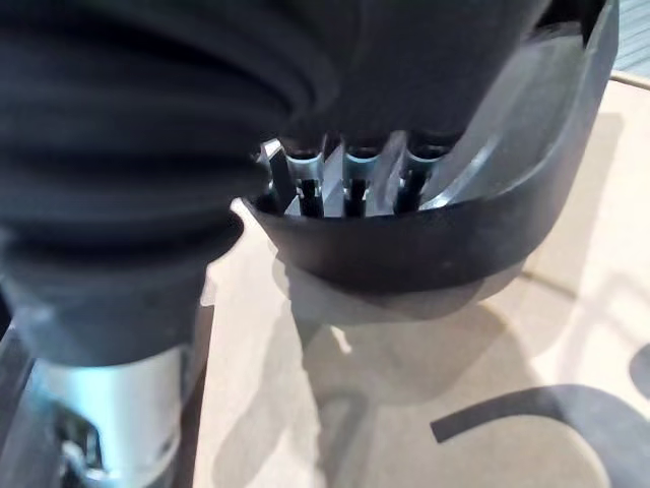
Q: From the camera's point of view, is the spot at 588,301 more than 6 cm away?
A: yes
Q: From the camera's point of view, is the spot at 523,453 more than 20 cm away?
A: no
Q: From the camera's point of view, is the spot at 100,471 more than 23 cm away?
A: no
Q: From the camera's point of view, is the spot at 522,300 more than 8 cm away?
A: yes
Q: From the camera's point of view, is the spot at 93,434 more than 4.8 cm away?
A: yes
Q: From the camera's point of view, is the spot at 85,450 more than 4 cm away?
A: yes
